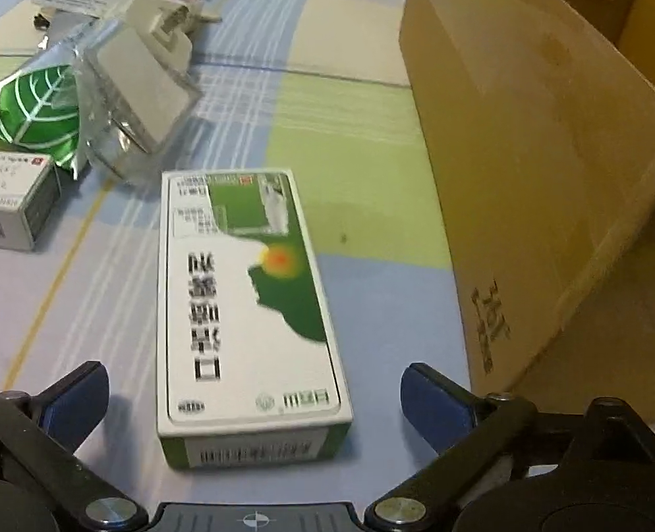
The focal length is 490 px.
farther one between the green-and-white box at pixel (249,294) and the big open cardboard box at pixel (552,157) ... The green-and-white box.
3D distance between the green-and-white box at pixel (249,294) and the surface at (324,351) ... 1.2 inches.
the big open cardboard box at pixel (552,157) ↔ the surface at (386,488) distance ... 4.6 inches.
the surface at (571,174) distance from lens ... 4.9 inches.
closest to lens, the surface at (579,294) or the surface at (324,351) ... The surface at (579,294).
the surface at (211,270) z-depth ... 6.3 inches.
